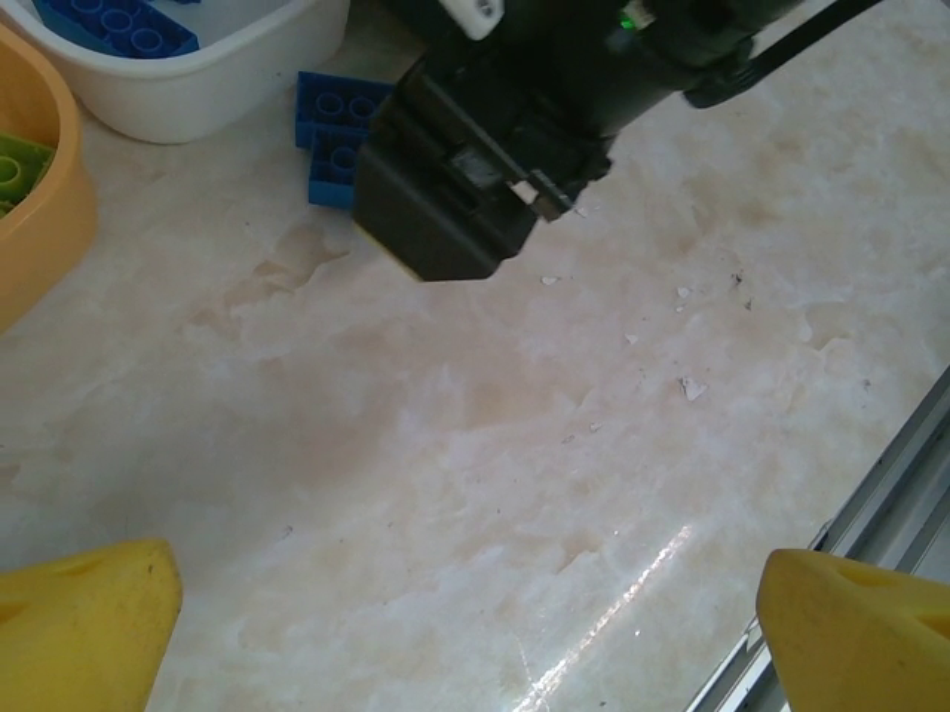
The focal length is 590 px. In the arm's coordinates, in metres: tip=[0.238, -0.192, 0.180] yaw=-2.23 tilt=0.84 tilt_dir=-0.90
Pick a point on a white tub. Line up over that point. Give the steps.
White tub: at (175, 100)
Spot straight below the gripper: (364, 575)
Error right in the picture ≈ -0.097 m
Error up in the picture ≈ 0.186 m
Picture right, in the arm's axes = (cos(yaw), sin(yaw)) = (cos(-2.23), sin(-2.23)) = (-0.612, -0.790)
Picture up, in the arm's axes = (-sin(yaw), cos(yaw)) = (0.790, -0.612)
Move = error right × picture right + error up × picture up = -0.097 × (-0.612, -0.790) + 0.186 × (0.790, -0.612) = (0.206, -0.037) m
Goal = tip + move = (0.238, -0.192) + (0.206, -0.037) = (0.444, -0.229) m
Distance to move = √(0.206² + (-0.037)²) = 0.209 m
Lined up before moving (within 0.02 m)? 0.209 ≥ 0.02, so no
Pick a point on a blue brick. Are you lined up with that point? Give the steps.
Blue brick: at (123, 28)
Spot straight below the gripper: (364, 575)
Error right in the picture ≈ -0.134 m
Error up in the picture ≈ 0.242 m
Picture right, in the arm's axes = (cos(yaw), sin(yaw)) = (cos(-2.23), sin(-2.23)) = (-0.612, -0.790)
Picture up, in the arm's axes = (-sin(yaw), cos(yaw)) = (0.790, -0.612)
Move = error right × picture right + error up × picture up = -0.134 × (-0.612, -0.790) + 0.242 × (0.790, -0.612) = (0.273, -0.042) m
Goal = tip + move = (0.238, -0.192) + (0.273, -0.042) = (0.511, -0.234) m
Distance to move = √(0.273² + (-0.042)²) = 0.276 m
Lined up (within 0.02 m)? 0.276 ≥ 0.02, so no
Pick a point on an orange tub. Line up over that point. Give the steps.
Orange tub: at (48, 230)
Spot straight below the gripper: (364, 575)
Error right in the picture ≈ -0.127 m
Error up in the picture ≈ 0.115 m
Picture right, in the arm's axes = (cos(yaw), sin(yaw)) = (cos(-2.23), sin(-2.23)) = (-0.612, -0.790)
Picture up, in the arm's axes = (-sin(yaw), cos(yaw)) = (0.790, -0.612)
Move = error right × picture right + error up × picture up = -0.127 × (-0.612, -0.790) + 0.115 × (0.790, -0.612) = (0.169, 0.030) m
Goal = tip + move = (0.238, -0.192) + (0.169, 0.030) = (0.407, -0.162) m
Distance to move = √(0.169² + 0.030²) = 0.172 m
Lined up before moving (within 0.02 m)? 0.172 ≥ 0.02, so no
